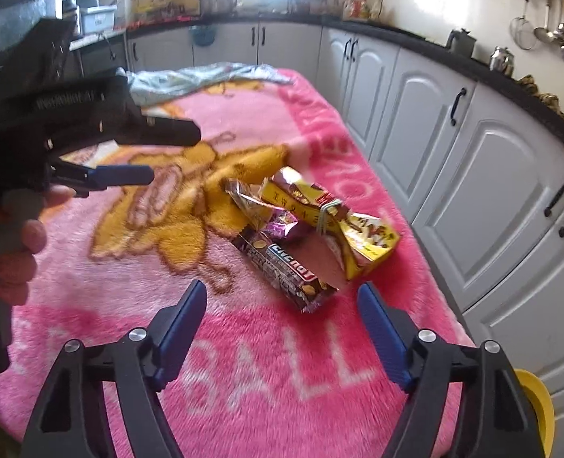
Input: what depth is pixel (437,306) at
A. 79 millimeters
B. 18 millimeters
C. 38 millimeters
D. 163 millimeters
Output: D. 163 millimeters
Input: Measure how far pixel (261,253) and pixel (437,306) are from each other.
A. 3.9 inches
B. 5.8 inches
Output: B. 5.8 inches
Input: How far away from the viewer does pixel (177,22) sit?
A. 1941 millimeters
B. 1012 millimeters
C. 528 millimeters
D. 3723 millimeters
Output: B. 1012 millimeters
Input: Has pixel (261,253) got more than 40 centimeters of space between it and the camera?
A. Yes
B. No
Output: B. No
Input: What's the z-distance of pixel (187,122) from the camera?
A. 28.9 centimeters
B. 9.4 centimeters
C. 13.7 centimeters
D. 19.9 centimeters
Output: C. 13.7 centimeters
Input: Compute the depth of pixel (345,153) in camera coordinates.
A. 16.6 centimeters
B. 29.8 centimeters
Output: B. 29.8 centimeters
